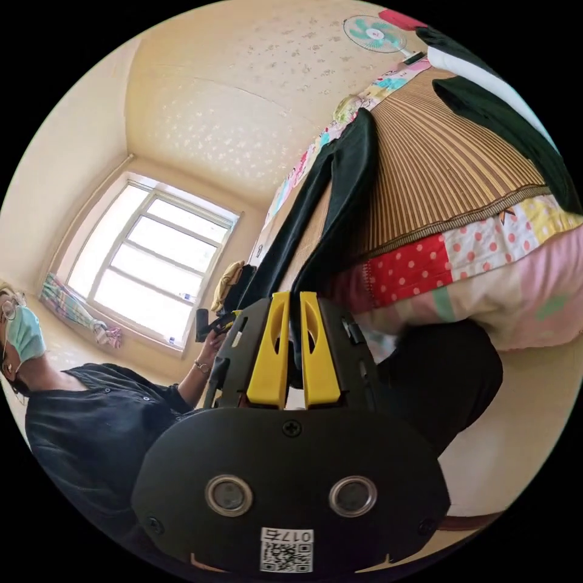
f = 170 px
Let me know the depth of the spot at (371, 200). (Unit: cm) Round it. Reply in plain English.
Somewhere near 27 cm.
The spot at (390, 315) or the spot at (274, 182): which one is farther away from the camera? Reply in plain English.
The spot at (274, 182) is the farther one.
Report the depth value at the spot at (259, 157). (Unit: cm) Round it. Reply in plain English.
I'd estimate 148 cm.
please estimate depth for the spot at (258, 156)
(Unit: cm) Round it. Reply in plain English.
About 147 cm from the camera.
